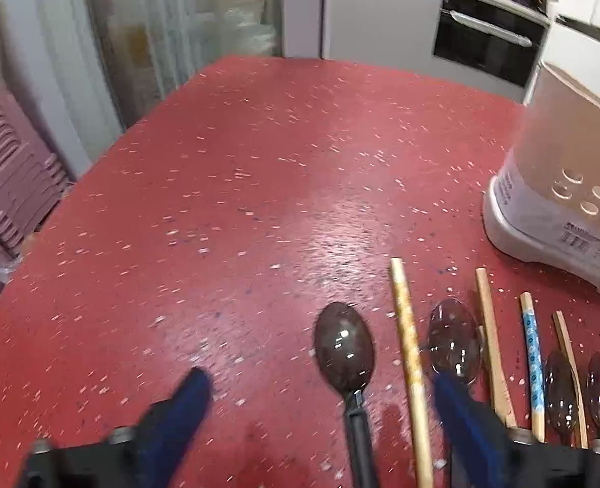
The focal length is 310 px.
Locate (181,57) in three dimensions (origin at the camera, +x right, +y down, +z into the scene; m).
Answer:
(-0.294, -0.464, 0.629)

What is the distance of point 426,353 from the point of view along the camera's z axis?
194mm

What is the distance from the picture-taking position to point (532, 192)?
0.590 ft

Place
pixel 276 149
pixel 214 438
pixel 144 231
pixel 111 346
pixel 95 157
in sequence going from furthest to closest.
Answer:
pixel 95 157 → pixel 276 149 → pixel 144 231 → pixel 111 346 → pixel 214 438

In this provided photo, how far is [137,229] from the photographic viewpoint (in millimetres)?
295

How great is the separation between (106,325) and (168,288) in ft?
0.214

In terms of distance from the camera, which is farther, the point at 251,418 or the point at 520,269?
the point at 520,269

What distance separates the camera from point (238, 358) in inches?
8.03

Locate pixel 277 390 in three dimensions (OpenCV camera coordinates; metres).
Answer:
(-0.016, 0.095, 0.189)

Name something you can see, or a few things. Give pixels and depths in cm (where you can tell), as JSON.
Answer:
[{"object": "beige two-compartment utensil holder", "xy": [591, 192]}, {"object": "chopstick", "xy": [411, 370], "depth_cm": 18.4}, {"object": "red table", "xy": [242, 192], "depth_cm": 32.4}]

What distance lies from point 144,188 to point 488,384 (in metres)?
0.395

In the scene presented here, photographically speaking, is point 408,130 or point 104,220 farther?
point 408,130

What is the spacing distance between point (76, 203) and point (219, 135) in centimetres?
21.0

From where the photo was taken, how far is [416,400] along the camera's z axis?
0.171 metres

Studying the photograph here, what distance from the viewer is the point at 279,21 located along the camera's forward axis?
1.633ft

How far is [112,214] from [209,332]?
0.672 ft

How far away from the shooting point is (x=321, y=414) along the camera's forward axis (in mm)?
177

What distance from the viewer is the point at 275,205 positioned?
0.308 m
